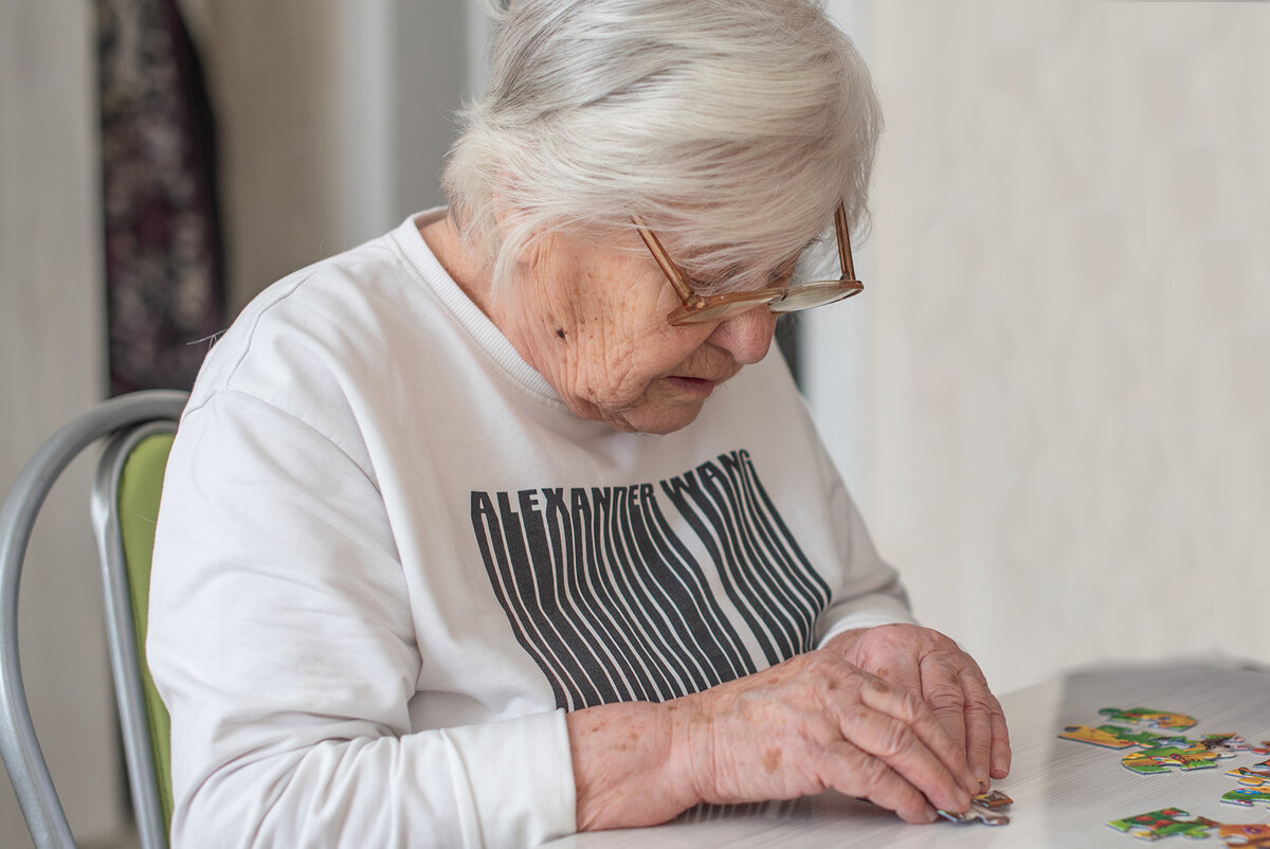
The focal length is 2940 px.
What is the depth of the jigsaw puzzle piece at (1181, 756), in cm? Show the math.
Edges: (1120, 760), (1234, 749)
True size ≈ 7.2 cm
Size in pixels = √((1234 − 1120)² + (760 − 749)²) = 115 px
Distance from the camera = focal length × true size ÷ size in pixels = 2940 × 7.2 ÷ 115 = 184.1 cm
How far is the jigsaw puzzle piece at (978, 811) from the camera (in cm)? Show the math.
Edges: (939, 810), (1010, 809)
True size ≈ 4.2 cm
Size in pixels = √((1010 − 939)² + (810 − 809)²) = 71 px
Distance from the camera = focal length × true size ÷ size in pixels = 2940 × 4.2 ÷ 71 = 173.9 cm
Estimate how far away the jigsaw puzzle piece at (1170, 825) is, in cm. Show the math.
Edges: (1111, 827), (1216, 822)
True size ≈ 6.2 cm
Size in pixels = √((1216 − 1111)² + (827 − 822)²) = 105 px
Distance from the camera = focal length × true size ÷ size in pixels = 2940 × 6.2 ÷ 105 = 173.6 cm
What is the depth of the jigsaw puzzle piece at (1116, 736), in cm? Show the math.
Edges: (1066, 727), (1187, 745)
True size ≈ 8.0 cm
Size in pixels = √((1187 − 1066)² + (745 − 727)²) = 122 px
Distance from the camera = focal length × true size ÷ size in pixels = 2940 × 8.0 ÷ 122 = 192.8 cm
